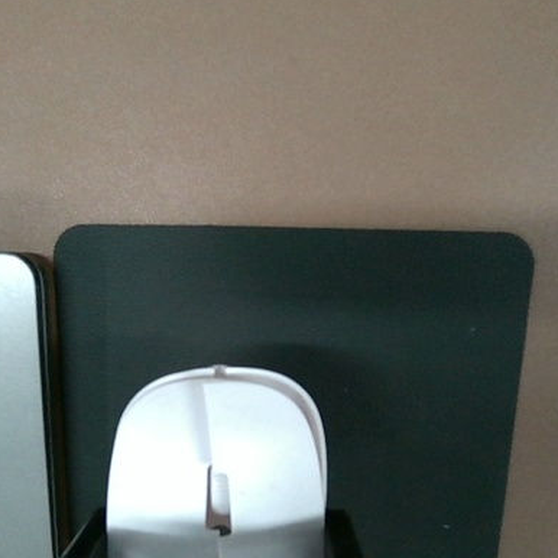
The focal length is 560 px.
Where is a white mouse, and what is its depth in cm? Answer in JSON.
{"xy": [216, 500], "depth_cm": 14.5}
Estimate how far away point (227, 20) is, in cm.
17.8
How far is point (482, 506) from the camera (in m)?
0.204
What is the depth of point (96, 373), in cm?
20.4
